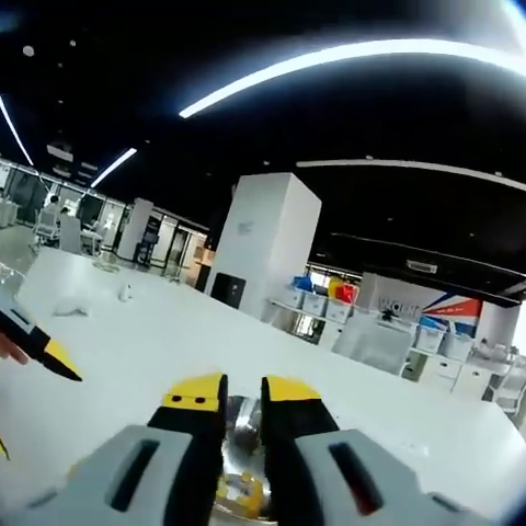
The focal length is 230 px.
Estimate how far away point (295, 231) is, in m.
3.373
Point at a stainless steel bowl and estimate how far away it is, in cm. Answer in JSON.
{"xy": [241, 448], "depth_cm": 21.7}
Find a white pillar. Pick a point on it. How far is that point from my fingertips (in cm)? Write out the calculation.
Where the fingertips would meet: pixel (262, 359), depth: about 12.8 cm
White pillar: pixel (263, 249), depth: about 311.2 cm
Ahead = object depth - fingertip depth = 311.2 - 12.8 = 298.4 cm
Right of the fingertips: about 26.1 cm
Down from the fingertips: about -26.5 cm
Distance = sqrt(ahead^2 + right^2 + down^2) = sqrt(298.4^2 + 26.1^2 + (-26.5)^2) = 300.7 cm
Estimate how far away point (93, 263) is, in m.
1.323
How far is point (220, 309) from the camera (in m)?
1.303
